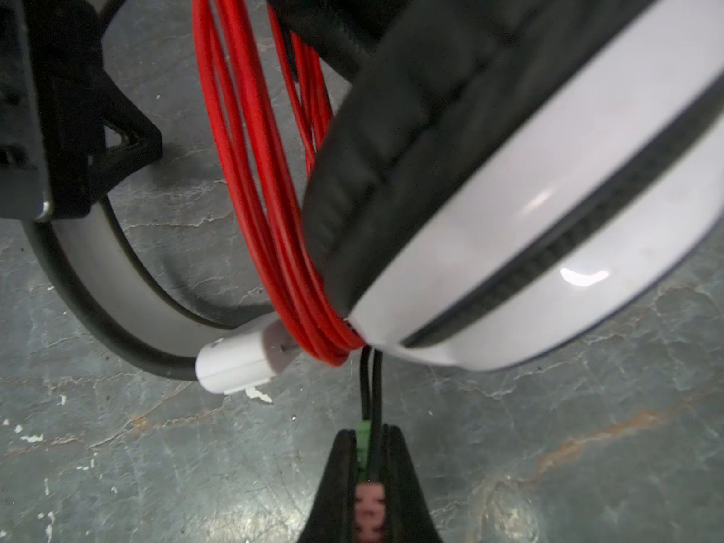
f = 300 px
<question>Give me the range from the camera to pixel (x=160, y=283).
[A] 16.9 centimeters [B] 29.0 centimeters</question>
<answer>[A] 16.9 centimeters</answer>
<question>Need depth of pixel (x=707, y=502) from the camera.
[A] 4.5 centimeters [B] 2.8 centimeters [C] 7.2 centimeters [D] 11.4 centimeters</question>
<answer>[D] 11.4 centimeters</answer>
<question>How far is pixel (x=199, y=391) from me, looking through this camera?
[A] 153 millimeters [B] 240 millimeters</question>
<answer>[A] 153 millimeters</answer>
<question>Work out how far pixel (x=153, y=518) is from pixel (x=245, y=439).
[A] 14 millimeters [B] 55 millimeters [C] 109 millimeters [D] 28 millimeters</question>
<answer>[B] 55 millimeters</answer>
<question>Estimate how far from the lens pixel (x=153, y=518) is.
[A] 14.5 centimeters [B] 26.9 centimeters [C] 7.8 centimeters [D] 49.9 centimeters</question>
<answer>[A] 14.5 centimeters</answer>
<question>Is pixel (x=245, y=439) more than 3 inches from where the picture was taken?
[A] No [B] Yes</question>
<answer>[B] Yes</answer>
